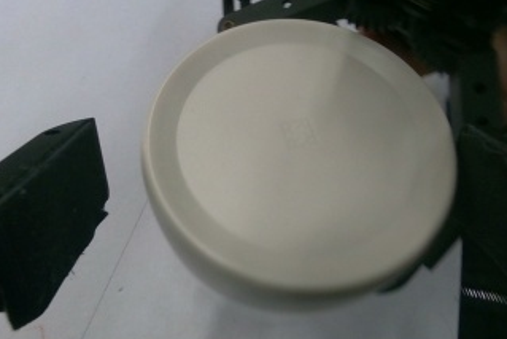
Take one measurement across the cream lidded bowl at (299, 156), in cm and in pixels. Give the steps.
Real span ≈ 7.7 cm
Edge pixels: (265, 21), (332, 298)
Apparent span = √((332 - 265)² + (298 - 21)²) = 285 px
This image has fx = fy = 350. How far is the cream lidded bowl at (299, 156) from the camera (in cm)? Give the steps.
Depth = focal length × real span / apparent span = 350 × 7.7 / 285 = 9.5 cm
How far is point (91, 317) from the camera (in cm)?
19.2
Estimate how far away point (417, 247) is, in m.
0.076
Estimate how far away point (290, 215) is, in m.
0.081
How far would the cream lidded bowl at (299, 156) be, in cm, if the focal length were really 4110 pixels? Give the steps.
Depth = focal length × real span / apparent span = 4110 × 7.7 / 285 = 111.0 cm
